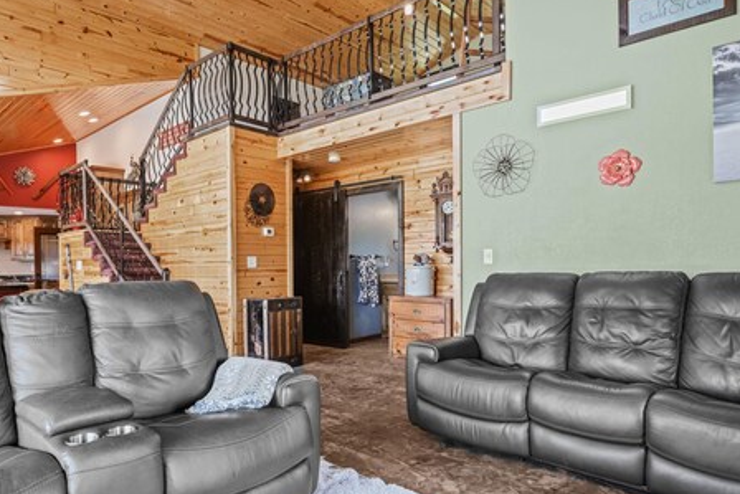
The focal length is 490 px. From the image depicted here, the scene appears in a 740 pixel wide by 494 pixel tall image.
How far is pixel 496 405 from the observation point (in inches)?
112

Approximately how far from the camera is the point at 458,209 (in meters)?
4.58

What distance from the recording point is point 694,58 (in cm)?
356

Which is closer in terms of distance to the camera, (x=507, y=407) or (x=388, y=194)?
(x=507, y=407)

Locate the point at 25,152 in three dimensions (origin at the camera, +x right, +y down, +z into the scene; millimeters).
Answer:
(-7916, -2171, 10429)

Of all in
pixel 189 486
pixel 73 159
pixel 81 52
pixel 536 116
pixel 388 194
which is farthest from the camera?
pixel 73 159

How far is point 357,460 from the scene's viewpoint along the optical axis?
2.85 meters

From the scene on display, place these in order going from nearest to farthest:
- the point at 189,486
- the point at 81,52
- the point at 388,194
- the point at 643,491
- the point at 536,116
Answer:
the point at 189,486 < the point at 643,491 < the point at 536,116 < the point at 81,52 < the point at 388,194

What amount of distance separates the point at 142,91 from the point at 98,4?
312 cm

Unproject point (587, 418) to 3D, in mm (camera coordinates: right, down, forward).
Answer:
(1056, 852, 2593)

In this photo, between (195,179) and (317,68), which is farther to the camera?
(317,68)

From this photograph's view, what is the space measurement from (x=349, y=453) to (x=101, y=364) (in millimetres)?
1539

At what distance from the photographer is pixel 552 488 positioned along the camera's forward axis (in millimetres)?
2582

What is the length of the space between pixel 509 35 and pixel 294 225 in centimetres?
416

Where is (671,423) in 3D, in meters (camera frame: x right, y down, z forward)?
(1.31, 0.78, 2.36)

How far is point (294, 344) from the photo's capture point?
216 inches

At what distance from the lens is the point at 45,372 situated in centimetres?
194

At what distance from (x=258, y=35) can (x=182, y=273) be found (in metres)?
3.88

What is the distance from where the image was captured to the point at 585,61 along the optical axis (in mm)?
3988

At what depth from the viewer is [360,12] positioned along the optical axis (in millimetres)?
7619

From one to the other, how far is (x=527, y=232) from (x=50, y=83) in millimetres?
5595

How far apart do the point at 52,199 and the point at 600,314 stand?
38.1 ft
